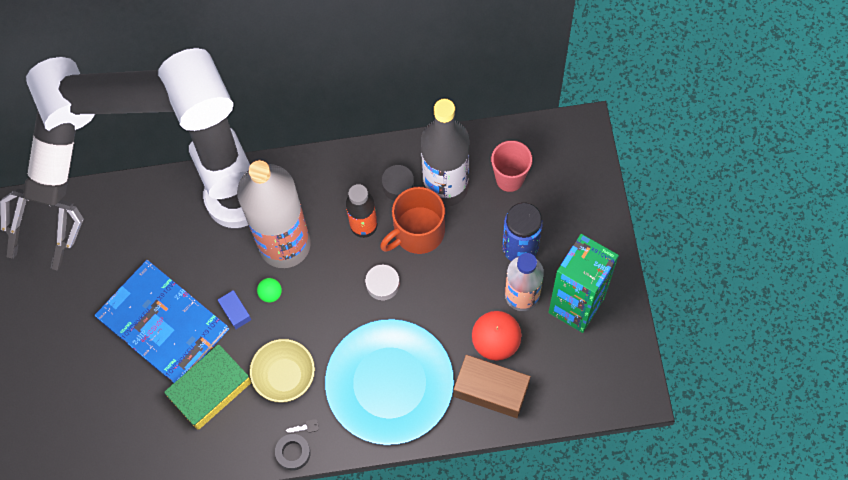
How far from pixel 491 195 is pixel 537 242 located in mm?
153

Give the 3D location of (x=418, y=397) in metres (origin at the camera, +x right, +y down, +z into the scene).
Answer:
(-0.009, 0.252, 2.178)

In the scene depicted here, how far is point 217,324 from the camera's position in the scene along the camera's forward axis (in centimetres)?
221.5

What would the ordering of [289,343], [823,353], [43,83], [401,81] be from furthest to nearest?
[823,353]
[401,81]
[289,343]
[43,83]

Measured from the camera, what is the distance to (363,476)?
301.8cm

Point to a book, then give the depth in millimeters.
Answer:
[161,322], 2218 millimeters

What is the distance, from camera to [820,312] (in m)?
3.124

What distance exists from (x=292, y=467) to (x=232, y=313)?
0.895ft

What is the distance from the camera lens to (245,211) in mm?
2057

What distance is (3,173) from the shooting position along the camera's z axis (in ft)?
9.592

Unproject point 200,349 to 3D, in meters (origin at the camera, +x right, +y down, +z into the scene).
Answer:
(-0.361, 0.177, 2.201)

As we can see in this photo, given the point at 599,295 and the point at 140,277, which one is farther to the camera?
the point at 140,277

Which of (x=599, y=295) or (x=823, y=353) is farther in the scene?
(x=823, y=353)

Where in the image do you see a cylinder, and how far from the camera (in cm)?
(397,181), 228.0 cm

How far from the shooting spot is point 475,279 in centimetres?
224.9

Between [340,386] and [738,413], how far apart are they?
1.215m

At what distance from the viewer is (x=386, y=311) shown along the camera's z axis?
2234mm

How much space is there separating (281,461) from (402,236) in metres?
0.408

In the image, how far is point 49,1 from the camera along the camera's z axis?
232.6 centimetres
